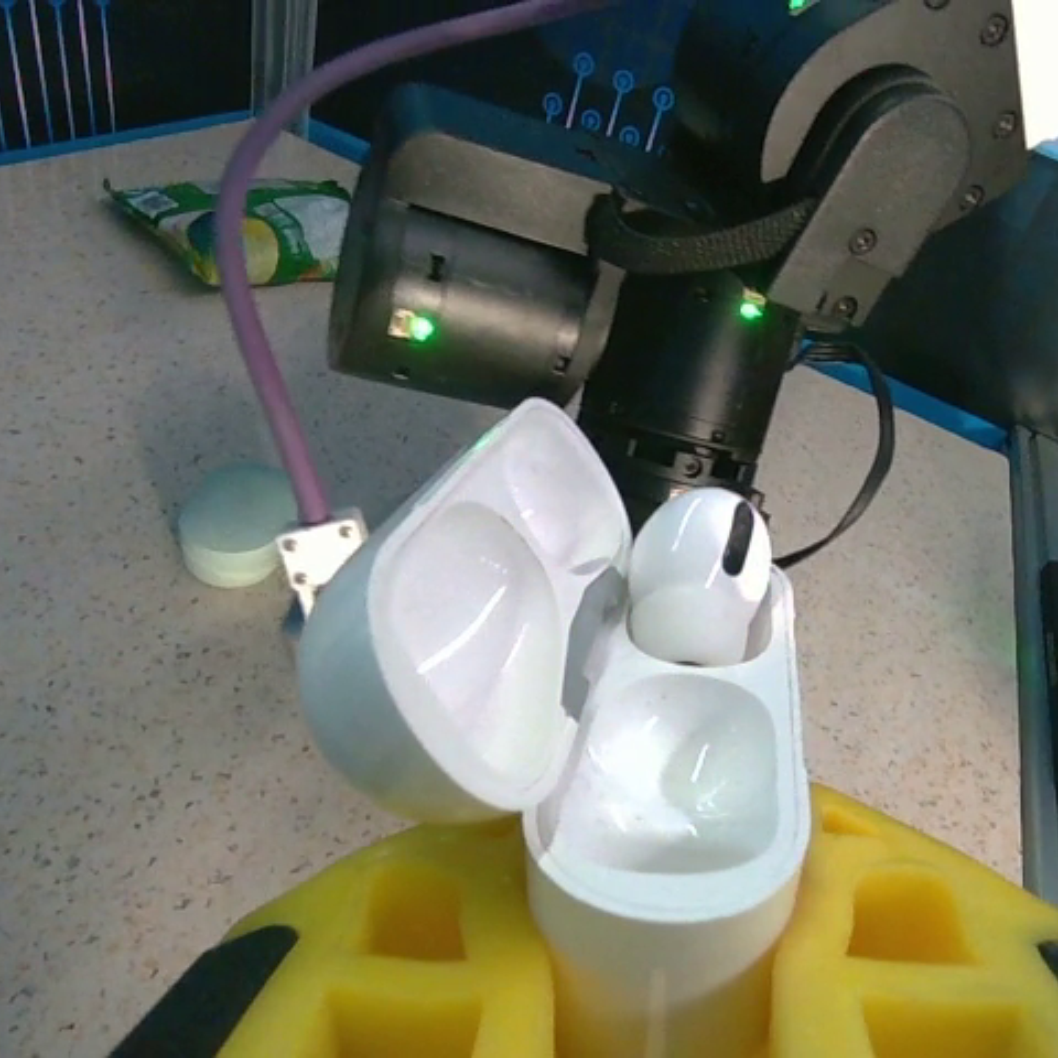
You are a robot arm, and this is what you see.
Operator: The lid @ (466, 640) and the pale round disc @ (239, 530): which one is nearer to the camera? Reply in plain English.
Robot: Checking the lid @ (466, 640) against the pale round disc @ (239, 530), the one with less depth is the lid.
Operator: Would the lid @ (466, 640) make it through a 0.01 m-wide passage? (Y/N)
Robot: N
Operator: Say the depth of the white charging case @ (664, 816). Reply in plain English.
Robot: From the viewpoint of this photo, the white charging case @ (664, 816) is 66 mm away.
